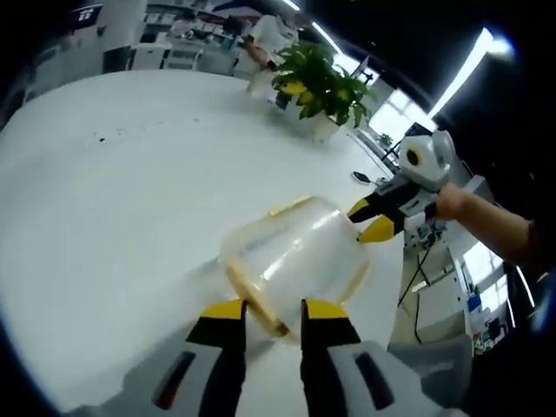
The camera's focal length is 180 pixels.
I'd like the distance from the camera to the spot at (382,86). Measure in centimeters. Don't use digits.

Three hundred eighty-four centimetres

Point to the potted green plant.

(323,87)

